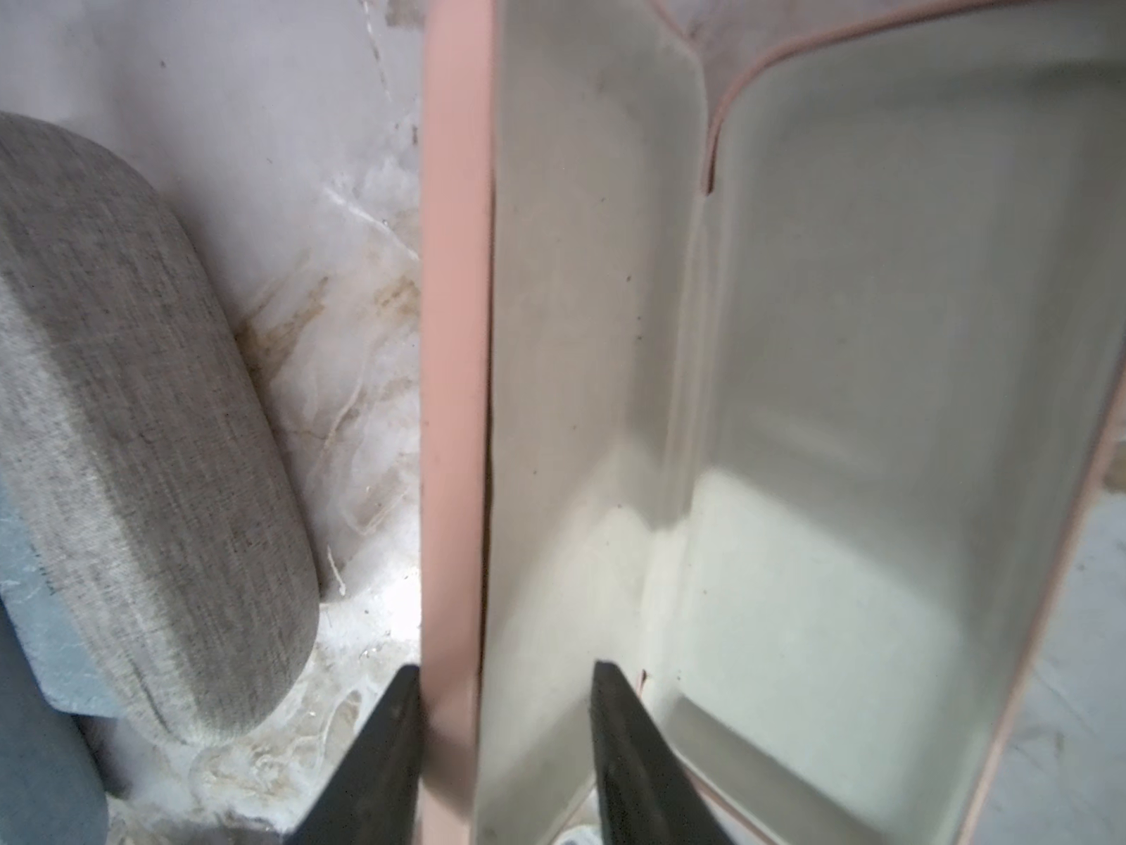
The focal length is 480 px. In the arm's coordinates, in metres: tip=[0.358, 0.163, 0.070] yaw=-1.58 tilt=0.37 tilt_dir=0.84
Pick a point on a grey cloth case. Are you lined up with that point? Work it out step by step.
Grey cloth case: pixel (99, 409)
Spot straight below the gripper: (512, 692)
Gap right in the picture ≈ -0.096 m
Gap up in the picture ≈ 0.048 m
Picture right, in the arm's axes = (cos(yaw), sin(yaw)) = (cos(-1.58), sin(-1.58)) = (-0.009, -1.000)
Picture up, in the arm's axes = (-sin(yaw), cos(yaw)) = (1.000, -0.009)
Move = gap right × picture right + gap up × picture up = -0.096 × (-0.009, -1.000) + 0.048 × (1.000, -0.009) = (0.049, 0.096) m
Goal = tip + move = (0.358, 0.163) + (0.049, 0.096) = (0.407, 0.259) m
Length of the move = √(0.049² + 0.096²) = 0.108 m
Lined up (within 0.02 m)? 0.108 ≥ 0.02, so no
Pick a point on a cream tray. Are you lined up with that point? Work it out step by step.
Cream tray: pixel (903, 367)
Spot straight below the gripper: (512, 692)
Gap right in the picture ≈ 0.076 m
Gap up in the picture ≈ 0.059 m
Picture right, in the arm's axes = (cos(yaw), sin(yaw)) = (cos(-1.58), sin(-1.58)) = (-0.009, -1.000)
Picture up, in the arm's axes = (-sin(yaw), cos(yaw)) = (1.000, -0.009)
Move = gap right × picture right + gap up × picture up = 0.076 × (-0.009, -1.000) + 0.059 × (1.000, -0.009) = (0.058, -0.077) m
Goal = tip + move = (0.358, 0.163) + (0.058, -0.077) = (0.416, 0.086) m
Length of the move = √(0.058² + (-0.077)²) = 0.096 m
Lined up (within 0.02 m)? 0.096 ≥ 0.02, so no
